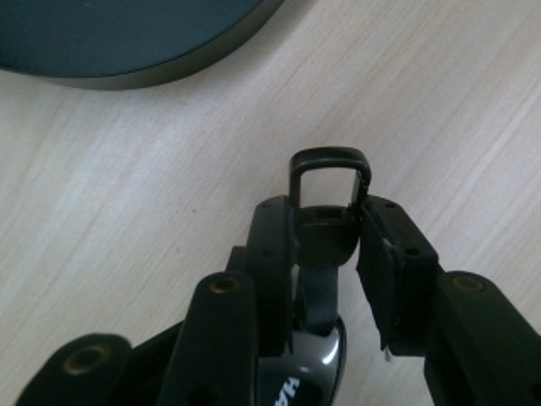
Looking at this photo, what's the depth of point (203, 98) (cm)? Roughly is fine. 13cm.
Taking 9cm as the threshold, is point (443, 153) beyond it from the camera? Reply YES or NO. YES.
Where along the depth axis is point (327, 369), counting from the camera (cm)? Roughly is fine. 12cm.
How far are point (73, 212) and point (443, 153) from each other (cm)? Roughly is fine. 14cm.
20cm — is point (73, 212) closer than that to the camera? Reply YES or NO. YES.
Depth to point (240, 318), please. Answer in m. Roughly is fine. 0.06m.
